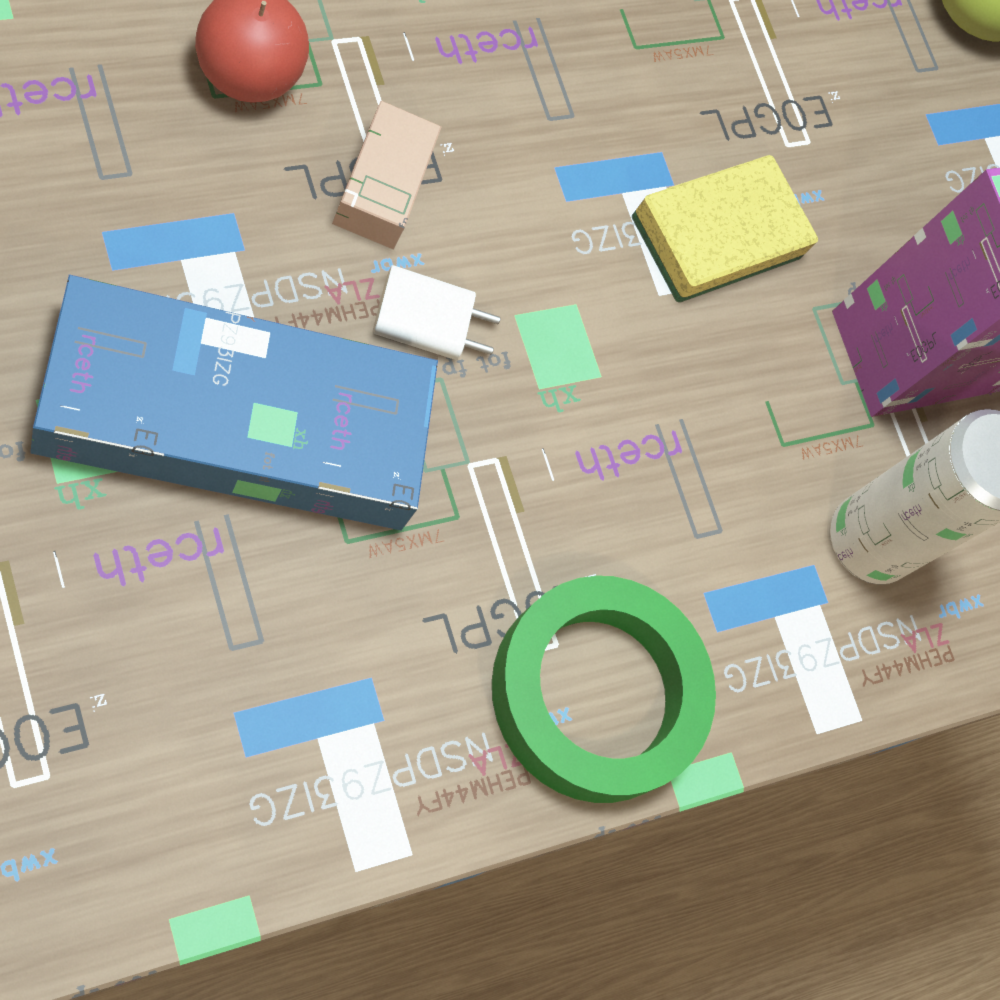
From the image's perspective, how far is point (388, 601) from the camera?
844 mm

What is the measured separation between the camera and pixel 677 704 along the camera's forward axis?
0.852 meters

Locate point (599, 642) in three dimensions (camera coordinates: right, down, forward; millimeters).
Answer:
(52, 74, 870)

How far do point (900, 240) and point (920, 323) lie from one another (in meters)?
0.126

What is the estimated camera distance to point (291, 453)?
817 millimetres

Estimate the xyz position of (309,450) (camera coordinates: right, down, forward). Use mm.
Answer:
(-93, -24, 820)

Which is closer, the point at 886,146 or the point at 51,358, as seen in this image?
the point at 51,358

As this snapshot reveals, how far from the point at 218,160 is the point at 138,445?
188 mm

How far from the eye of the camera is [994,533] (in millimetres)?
964

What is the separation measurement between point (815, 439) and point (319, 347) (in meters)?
0.293

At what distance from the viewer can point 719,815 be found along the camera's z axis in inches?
66.38

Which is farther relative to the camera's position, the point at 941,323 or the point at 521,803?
the point at 941,323

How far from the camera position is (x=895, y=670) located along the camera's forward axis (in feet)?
3.004

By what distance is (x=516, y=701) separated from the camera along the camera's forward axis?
2.692 ft

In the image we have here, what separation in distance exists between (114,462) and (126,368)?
0.046m

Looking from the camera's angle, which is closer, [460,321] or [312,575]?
[312,575]

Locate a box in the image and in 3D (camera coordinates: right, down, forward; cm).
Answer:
(235, 405), at (-12.9, -4.6, 81.7)

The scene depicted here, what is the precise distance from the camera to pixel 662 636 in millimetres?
855

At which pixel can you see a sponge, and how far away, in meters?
(723, 228), 0.950 meters
